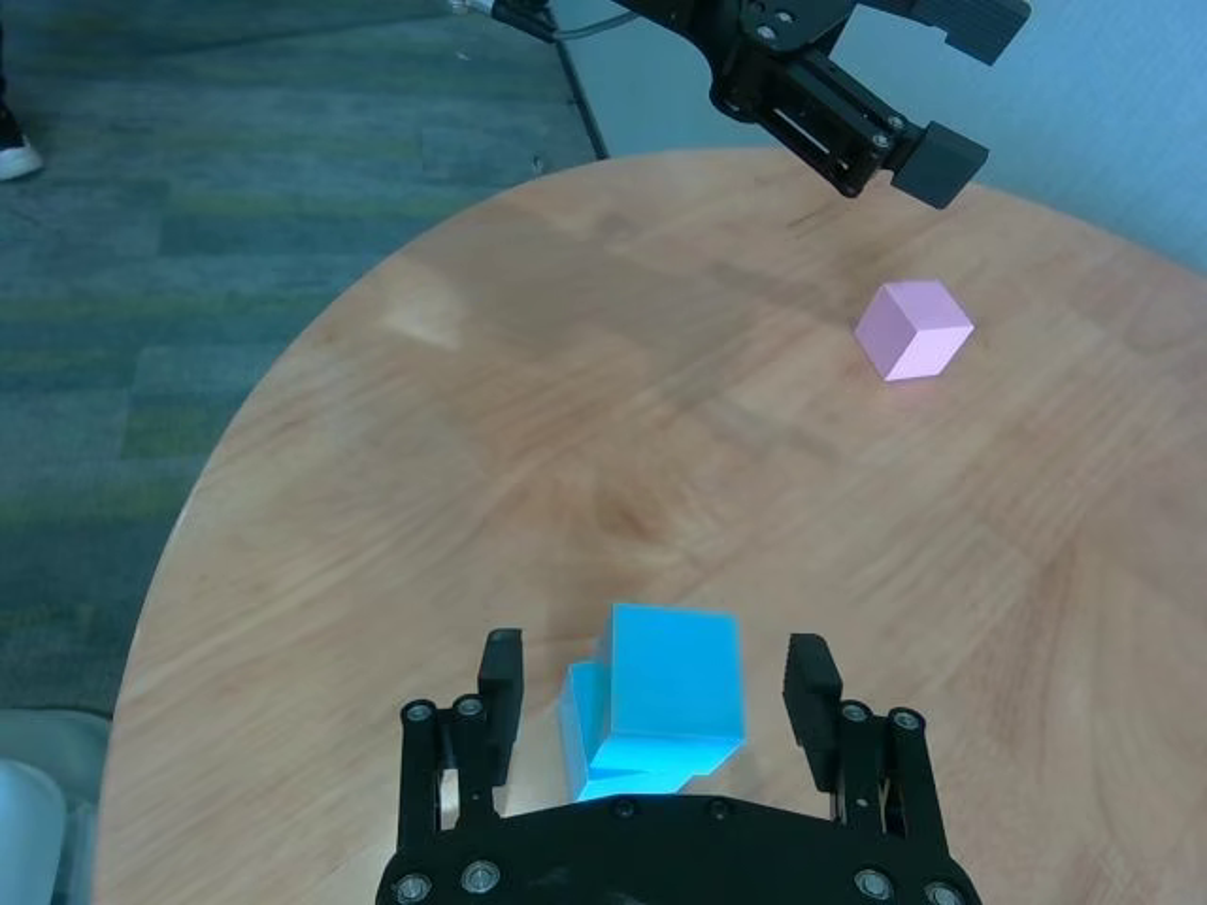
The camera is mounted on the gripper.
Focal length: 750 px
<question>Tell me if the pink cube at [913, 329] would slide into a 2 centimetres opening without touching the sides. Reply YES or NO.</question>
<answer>NO</answer>
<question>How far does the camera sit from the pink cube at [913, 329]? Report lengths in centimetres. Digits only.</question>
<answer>30.4</answer>
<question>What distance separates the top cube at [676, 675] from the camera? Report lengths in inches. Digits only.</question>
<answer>6.3</answer>
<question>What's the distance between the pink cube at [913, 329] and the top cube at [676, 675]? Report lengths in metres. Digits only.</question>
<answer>0.208</answer>
